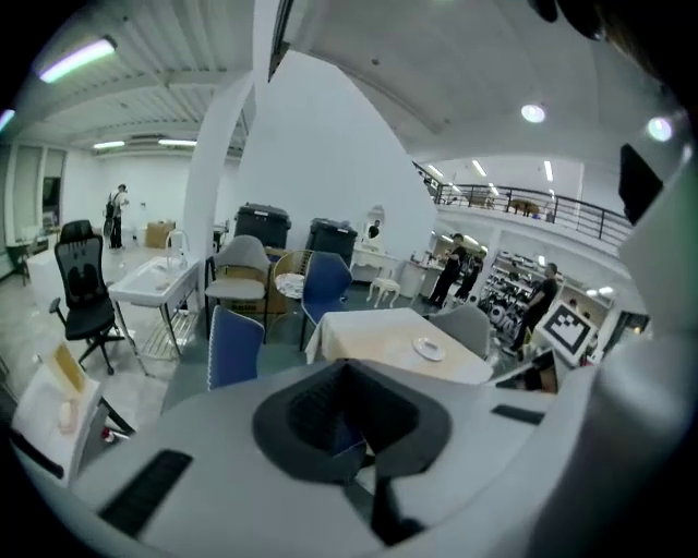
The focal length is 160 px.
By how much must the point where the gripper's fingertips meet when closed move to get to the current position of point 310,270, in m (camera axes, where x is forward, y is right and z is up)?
(1.007, -0.249, 0.108)

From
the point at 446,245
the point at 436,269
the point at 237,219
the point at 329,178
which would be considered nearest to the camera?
the point at 237,219

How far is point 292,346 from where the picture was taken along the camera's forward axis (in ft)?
4.34

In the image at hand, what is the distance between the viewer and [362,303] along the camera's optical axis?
2.47 metres

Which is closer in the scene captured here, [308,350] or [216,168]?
[308,350]

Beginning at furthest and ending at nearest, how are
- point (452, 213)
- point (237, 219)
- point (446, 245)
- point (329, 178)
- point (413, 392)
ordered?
point (446, 245), point (452, 213), point (329, 178), point (237, 219), point (413, 392)

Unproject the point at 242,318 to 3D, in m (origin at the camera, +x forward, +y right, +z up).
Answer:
(0.435, -0.304, -0.119)

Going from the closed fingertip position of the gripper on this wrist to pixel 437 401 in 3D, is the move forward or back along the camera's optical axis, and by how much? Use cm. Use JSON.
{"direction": "back", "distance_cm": 5.6}

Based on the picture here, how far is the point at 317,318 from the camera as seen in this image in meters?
1.10

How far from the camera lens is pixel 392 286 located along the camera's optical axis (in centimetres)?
237.8

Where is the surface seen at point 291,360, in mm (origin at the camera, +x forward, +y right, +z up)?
(1180, -419, -640)

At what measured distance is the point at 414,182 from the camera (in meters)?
2.87

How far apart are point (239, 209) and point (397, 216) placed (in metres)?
2.65

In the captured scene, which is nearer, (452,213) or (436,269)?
(436,269)

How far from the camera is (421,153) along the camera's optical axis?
16.902 ft

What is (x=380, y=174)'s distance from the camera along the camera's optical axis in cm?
252.7

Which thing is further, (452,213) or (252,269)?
(452,213)

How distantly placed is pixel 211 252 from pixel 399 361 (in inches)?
70.51

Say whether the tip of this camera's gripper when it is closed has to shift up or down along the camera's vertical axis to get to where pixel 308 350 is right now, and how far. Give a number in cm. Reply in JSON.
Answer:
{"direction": "down", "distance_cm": 34.3}

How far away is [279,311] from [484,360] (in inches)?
71.07

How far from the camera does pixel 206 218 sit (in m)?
1.14

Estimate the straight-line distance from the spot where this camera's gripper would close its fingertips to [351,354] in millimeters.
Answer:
472

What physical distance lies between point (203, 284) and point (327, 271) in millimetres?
1251

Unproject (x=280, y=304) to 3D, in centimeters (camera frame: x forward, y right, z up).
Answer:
(168.7, -69.0, -27.8)

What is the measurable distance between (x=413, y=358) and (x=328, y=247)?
1.55m

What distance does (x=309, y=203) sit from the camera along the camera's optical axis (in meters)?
2.24

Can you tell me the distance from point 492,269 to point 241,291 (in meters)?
5.39
